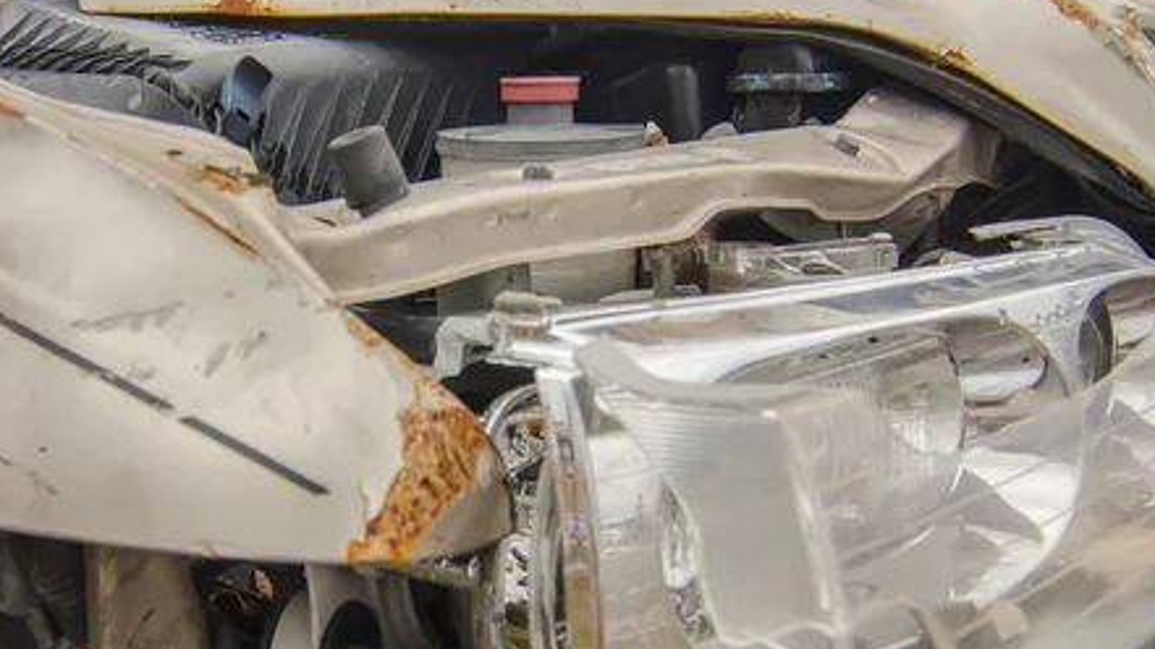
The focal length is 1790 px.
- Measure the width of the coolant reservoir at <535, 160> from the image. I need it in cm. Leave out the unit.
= 13.3
